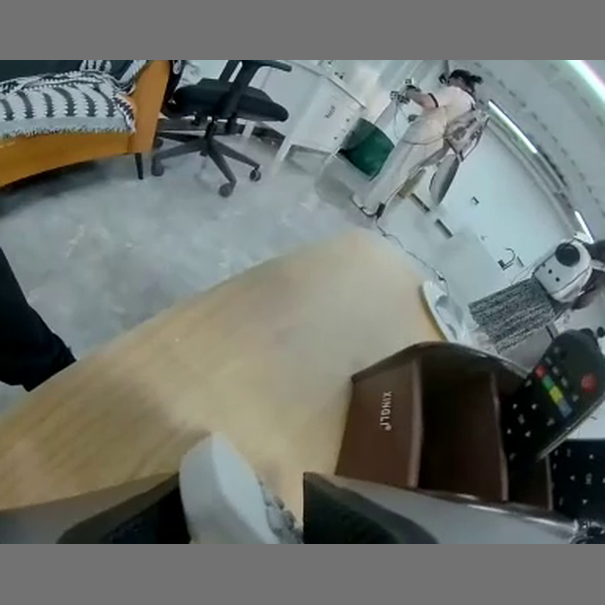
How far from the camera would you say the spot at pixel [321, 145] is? Roughly 2.313 m
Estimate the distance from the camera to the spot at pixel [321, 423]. Roughly 0.154 m
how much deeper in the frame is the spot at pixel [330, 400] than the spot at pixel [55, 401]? Roughly 0.101 m
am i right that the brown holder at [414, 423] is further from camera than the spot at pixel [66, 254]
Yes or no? No
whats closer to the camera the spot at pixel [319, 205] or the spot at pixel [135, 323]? The spot at pixel [135, 323]
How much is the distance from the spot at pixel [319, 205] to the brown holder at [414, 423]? Roughly 1.796 m
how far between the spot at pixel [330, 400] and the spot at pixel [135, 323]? Roughly 0.595 m
